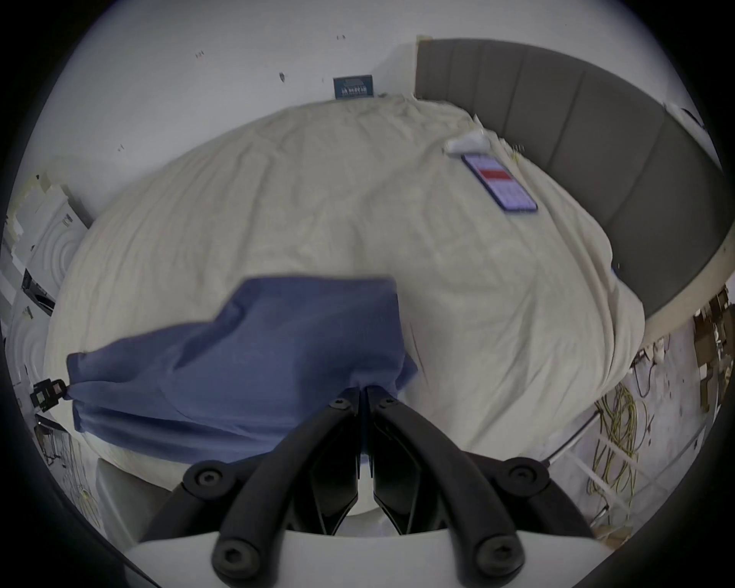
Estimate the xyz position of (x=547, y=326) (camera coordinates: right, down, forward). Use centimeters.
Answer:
(19.9, 3.5, 18.6)

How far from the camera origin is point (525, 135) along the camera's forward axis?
29.6cm

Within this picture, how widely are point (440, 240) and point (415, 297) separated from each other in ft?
0.29

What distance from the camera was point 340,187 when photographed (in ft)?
1.00

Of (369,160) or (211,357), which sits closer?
(211,357)

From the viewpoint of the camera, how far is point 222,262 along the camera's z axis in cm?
24.9

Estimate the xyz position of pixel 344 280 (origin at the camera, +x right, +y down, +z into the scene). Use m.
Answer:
(-0.024, -0.014, 0.220)

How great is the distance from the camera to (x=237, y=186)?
0.34m

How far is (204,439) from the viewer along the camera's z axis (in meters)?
0.14

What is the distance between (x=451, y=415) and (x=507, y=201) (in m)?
0.31

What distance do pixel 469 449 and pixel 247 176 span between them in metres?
0.54

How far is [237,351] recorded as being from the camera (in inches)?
7.04

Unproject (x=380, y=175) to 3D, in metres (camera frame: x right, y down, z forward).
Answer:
(0.020, -0.188, 0.313)

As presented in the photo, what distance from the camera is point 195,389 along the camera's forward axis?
0.518 feet

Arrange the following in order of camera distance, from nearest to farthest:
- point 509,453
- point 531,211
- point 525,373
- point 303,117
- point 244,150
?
point 509,453, point 525,373, point 531,211, point 244,150, point 303,117

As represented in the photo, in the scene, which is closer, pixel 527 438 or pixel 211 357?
pixel 527 438

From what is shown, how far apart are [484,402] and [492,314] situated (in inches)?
3.50

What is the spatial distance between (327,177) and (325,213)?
3.71 inches

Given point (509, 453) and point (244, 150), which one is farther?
point (244, 150)

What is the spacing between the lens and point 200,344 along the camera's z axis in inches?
7.45

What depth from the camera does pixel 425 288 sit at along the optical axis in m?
0.22

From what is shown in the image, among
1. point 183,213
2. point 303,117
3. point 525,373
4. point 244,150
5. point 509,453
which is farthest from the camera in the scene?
point 303,117
